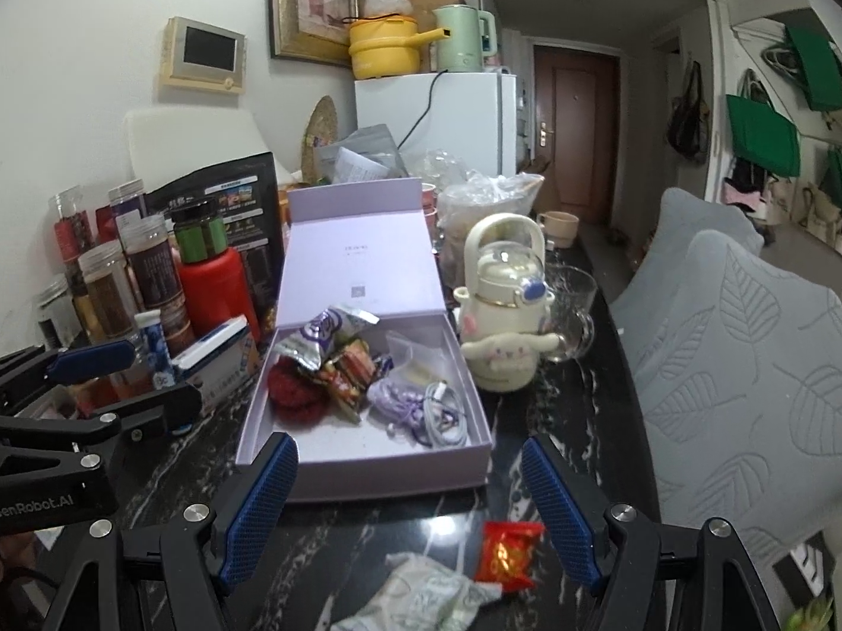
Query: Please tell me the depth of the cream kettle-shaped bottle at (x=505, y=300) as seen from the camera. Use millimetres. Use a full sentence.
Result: The camera sees the cream kettle-shaped bottle at (x=505, y=300) at a depth of 350 millimetres.
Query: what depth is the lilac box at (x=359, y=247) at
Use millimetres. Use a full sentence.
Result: The lilac box at (x=359, y=247) is at a depth of 535 millimetres.
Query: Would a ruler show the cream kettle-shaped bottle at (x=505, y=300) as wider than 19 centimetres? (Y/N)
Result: N
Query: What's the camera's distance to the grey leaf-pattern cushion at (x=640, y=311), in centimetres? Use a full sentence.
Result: The grey leaf-pattern cushion at (x=640, y=311) sits 79.2 centimetres from the camera.
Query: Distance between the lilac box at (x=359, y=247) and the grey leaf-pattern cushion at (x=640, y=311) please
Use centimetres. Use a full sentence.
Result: A straight line from the lilac box at (x=359, y=247) to the grey leaf-pattern cushion at (x=640, y=311) would be 70.9 centimetres long.
